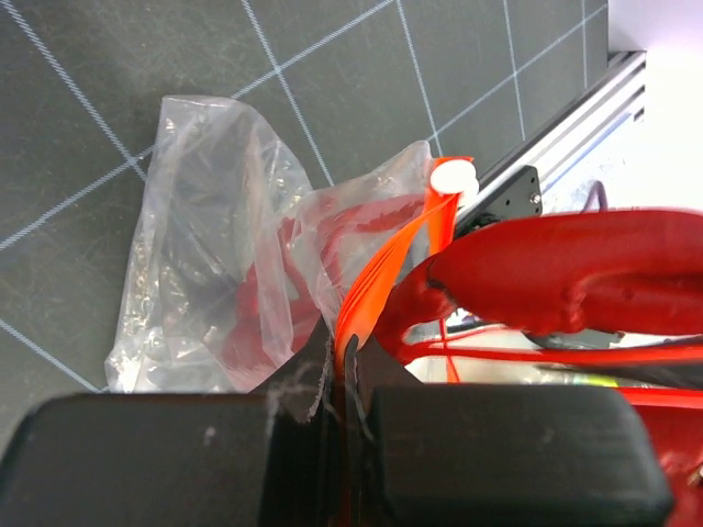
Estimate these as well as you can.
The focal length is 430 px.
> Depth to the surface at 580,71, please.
roughly 444 millimeters
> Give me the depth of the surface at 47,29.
roughly 202 millimeters
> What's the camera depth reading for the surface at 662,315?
roughly 103 millimeters
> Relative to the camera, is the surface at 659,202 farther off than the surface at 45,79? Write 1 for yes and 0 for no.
1
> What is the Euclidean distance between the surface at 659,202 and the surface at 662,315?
roughly 621 millimeters
